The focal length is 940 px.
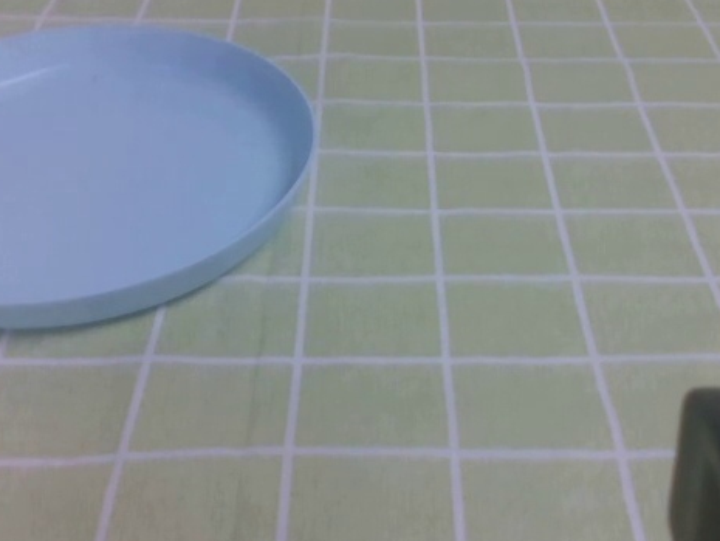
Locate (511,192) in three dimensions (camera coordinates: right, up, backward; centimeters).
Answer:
(6.4, 3.3, -39.7)

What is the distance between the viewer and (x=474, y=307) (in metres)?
0.34

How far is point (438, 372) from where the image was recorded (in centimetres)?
32.0

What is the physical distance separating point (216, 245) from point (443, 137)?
0.12 m

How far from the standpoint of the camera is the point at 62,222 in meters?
0.38

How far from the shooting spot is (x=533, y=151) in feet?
1.38

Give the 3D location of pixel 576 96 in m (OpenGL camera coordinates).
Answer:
(0.105, 0.084, -0.456)

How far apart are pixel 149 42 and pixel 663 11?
280mm

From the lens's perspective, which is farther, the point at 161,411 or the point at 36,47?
the point at 36,47

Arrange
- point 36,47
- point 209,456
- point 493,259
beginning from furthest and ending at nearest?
point 36,47 > point 493,259 > point 209,456

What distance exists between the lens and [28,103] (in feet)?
1.48

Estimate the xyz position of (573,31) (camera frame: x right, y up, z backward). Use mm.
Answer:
(115, 129, -507)

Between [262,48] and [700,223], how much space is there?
240 mm

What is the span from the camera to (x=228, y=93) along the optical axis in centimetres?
45.3

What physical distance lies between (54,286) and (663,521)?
8.94 inches

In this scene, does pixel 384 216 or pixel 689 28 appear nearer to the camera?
pixel 384 216

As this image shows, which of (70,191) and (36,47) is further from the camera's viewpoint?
(36,47)

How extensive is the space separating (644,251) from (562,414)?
0.09 m

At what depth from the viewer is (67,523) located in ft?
0.91

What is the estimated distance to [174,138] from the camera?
0.43m

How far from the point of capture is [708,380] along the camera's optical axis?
0.32 meters

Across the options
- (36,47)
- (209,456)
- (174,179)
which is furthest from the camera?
(36,47)

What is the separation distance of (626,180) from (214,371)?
0.650 feet
